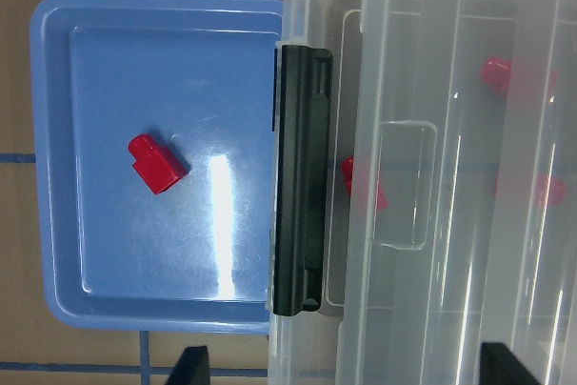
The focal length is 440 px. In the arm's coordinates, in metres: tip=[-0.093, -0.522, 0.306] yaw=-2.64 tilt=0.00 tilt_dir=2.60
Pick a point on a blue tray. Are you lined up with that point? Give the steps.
Blue tray: pixel (176, 69)
Going straight down, the gripper lands at: (326, 255)
Offset right in the picture ~ -0.142 m
Offset up in the picture ~ 0.153 m
Picture right, in the arm's axes = (cos(yaw), sin(yaw)) = (cos(-2.64), sin(-2.64)) = (-0.877, -0.481)
Picture up, in the arm's axes = (-sin(yaw), cos(yaw)) = (0.481, -0.877)
Move = offset right * picture right + offset up * picture up = -0.142 * (-0.877, -0.481) + 0.153 * (0.481, -0.877) = (0.198, -0.066) m
Target = tip + move = (-0.093, -0.522) + (0.198, -0.066) = (0.105, -0.588) m
Length of the move = sqrt(0.198**2 + (-0.066)**2) = 0.209 m
Lined up (within 0.02 m)? 0.209 >= 0.02, so no
